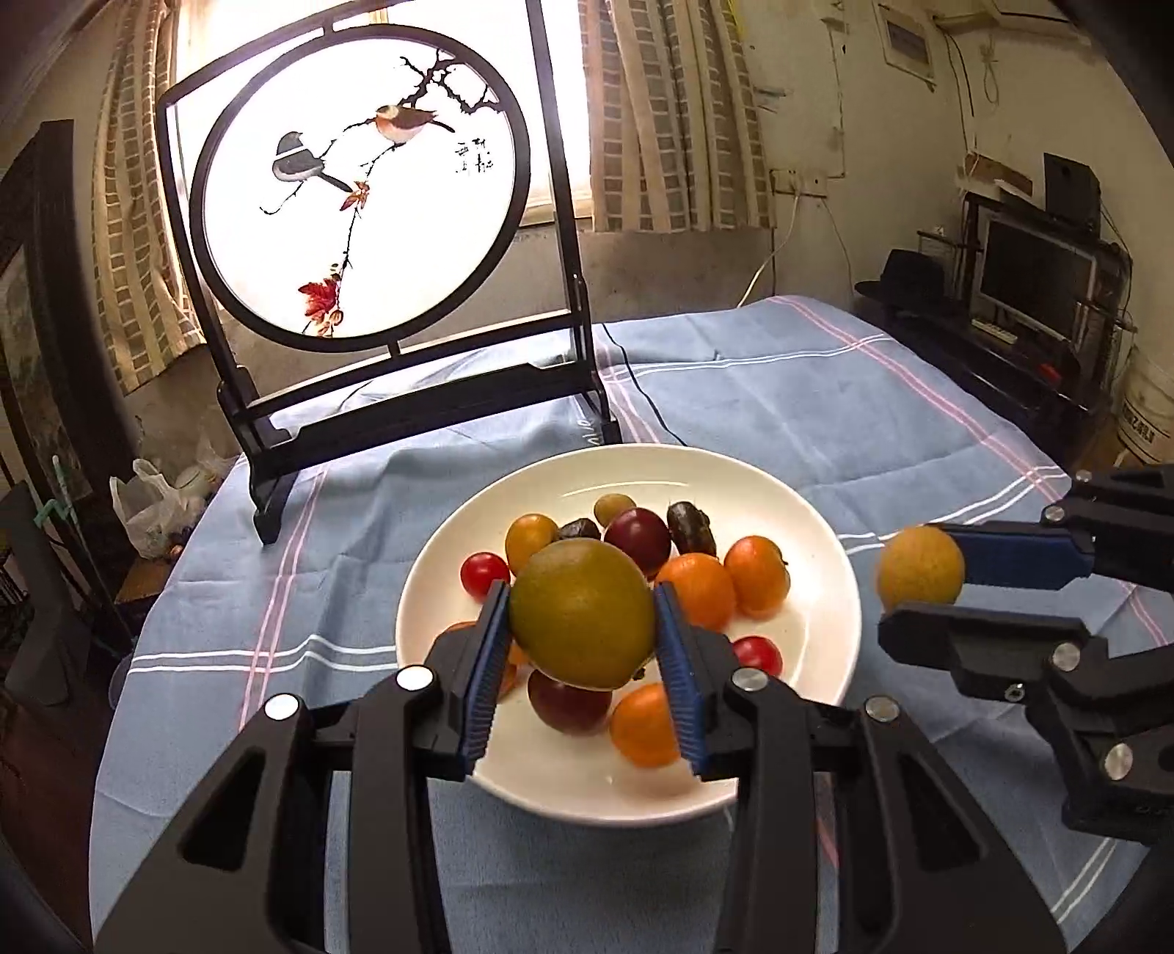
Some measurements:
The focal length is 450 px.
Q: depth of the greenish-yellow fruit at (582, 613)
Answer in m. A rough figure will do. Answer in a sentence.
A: The distance between the camera and the greenish-yellow fruit at (582, 613) comes out to 0.10 m.
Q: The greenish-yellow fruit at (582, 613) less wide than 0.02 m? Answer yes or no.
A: no
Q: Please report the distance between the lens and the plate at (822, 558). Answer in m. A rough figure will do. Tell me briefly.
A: The depth at the plate at (822, 558) is 0.23 m.
